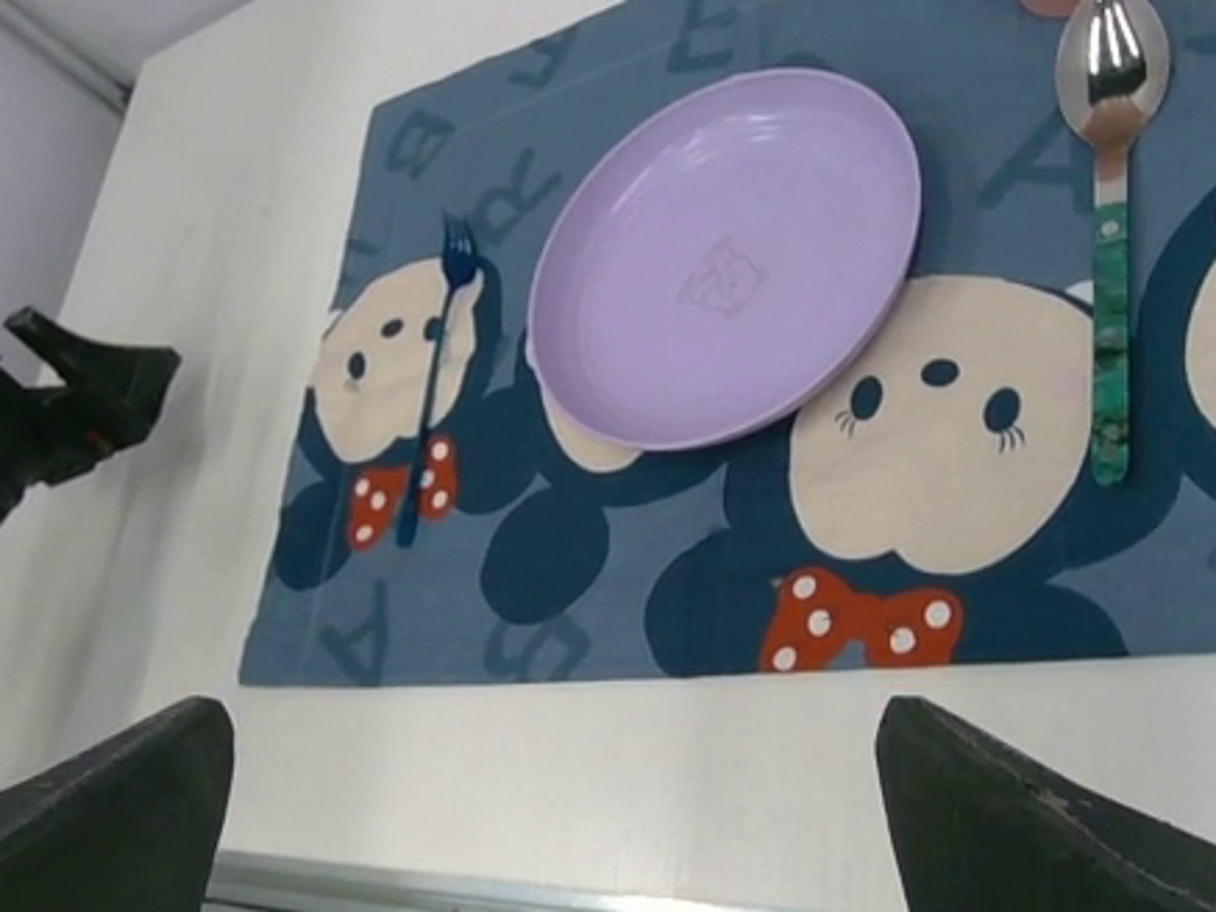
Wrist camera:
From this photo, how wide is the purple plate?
198 mm

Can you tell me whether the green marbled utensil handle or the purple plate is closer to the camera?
the green marbled utensil handle

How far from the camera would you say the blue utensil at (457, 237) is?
649 mm

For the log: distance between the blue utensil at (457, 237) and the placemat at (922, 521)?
352 mm

